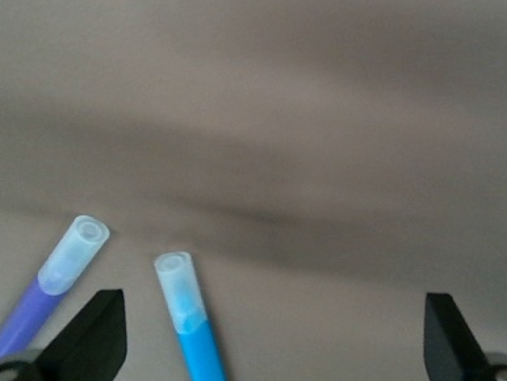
how far left right up down to get on the blue marker
[centimeters] Round it.
left 4 cm, down 5 cm

how much further forward from the fingertips to the blue marker
[centimeters] Round it.
7 cm

What's the distance between the gripper's fingertips and the purple pen in centimeters? Round it.
13 cm

